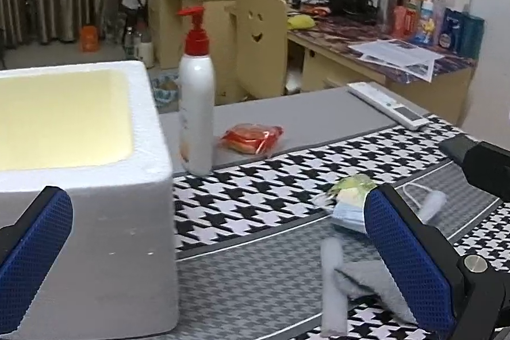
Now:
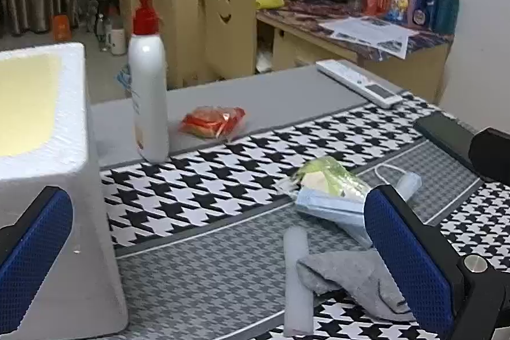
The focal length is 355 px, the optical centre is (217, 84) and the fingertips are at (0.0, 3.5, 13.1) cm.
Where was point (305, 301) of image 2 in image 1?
[340, 305]
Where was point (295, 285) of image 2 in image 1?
[331, 290]
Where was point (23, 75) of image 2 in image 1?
[88, 89]
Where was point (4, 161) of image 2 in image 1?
[88, 170]
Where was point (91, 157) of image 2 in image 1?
[174, 168]
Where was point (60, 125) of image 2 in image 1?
[140, 138]
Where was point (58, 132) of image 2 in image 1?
[139, 145]
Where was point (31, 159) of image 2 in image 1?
[116, 169]
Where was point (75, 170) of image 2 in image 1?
[161, 179]
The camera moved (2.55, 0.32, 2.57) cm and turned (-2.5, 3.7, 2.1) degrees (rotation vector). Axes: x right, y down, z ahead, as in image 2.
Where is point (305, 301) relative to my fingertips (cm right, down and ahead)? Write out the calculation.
In image 1: (340, 305)
Lens distortion: too large to triangulate
Depth ≈ 22.9 cm
Right of the camera ≈ 6.8 cm
Down from the camera ≈ 16.6 cm
From the fingertips = (right, down, depth) - fingertips = (6.8, 16.6, 22.9) - (0.0, 3.5, 13.1) = (6.8, 13.1, 9.8) cm
Is that point where the fingertips would close? no
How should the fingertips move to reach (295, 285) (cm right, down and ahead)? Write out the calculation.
In image 1: (331, 290)
Lens distortion: too large to triangulate
Depth ≈ 24.3 cm
Right of the camera ≈ 6.2 cm
Down from the camera ≈ 15.7 cm
From the fingertips = (right, down, depth) - fingertips = (6.2, 15.7, 24.3) - (0.0, 3.5, 13.1) = (6.2, 12.2, 11.2) cm
Is that point where the fingertips would close? no
